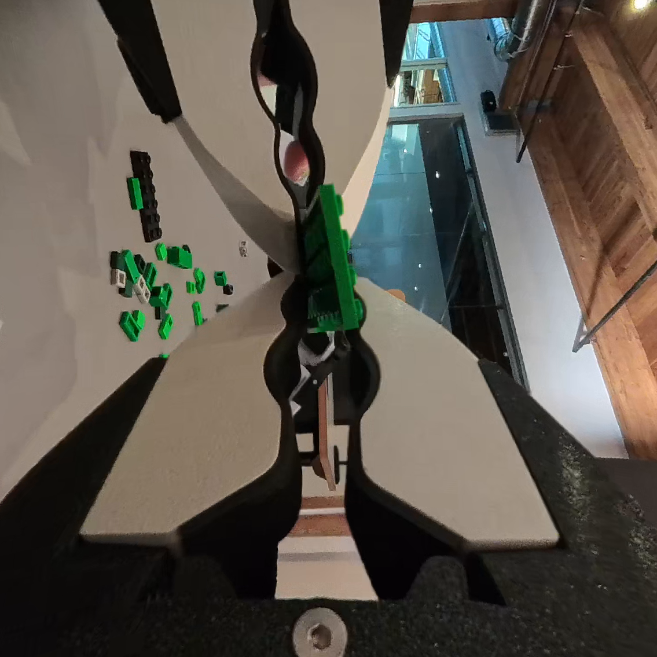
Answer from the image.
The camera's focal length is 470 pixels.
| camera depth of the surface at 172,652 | 4.9 cm |
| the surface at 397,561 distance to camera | 7.4 cm |
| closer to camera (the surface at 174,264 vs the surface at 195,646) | the surface at 195,646 |
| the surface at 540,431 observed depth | 8.0 cm |
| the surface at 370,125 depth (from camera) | 13.4 cm |
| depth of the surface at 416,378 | 9.0 cm |
